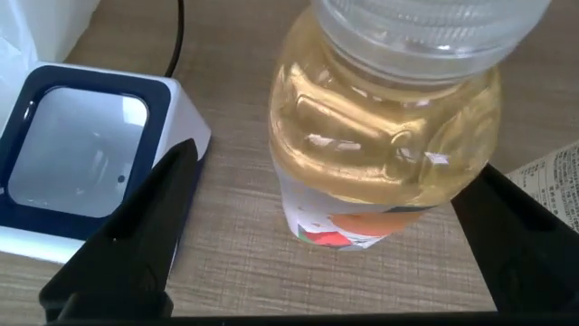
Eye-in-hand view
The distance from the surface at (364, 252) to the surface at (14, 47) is 0.281 meters.
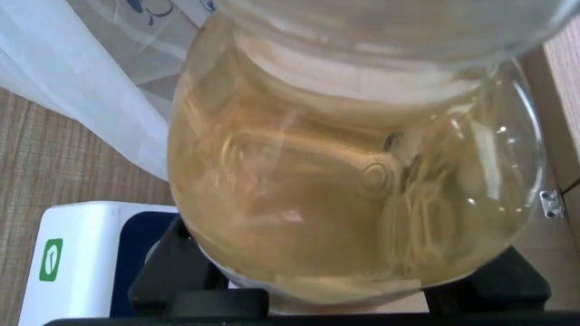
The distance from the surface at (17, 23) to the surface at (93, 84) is 0.033 meters.
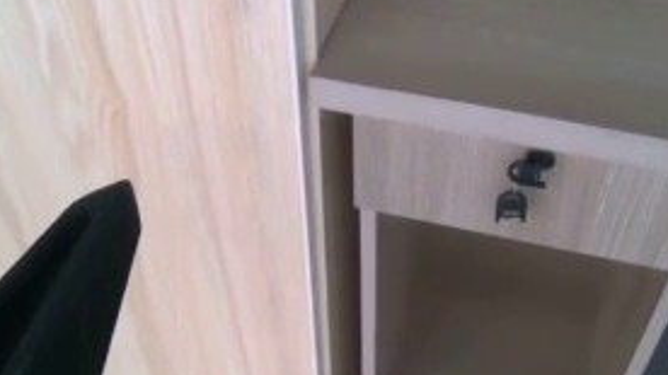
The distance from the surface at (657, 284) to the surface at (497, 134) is 0.252 meters.
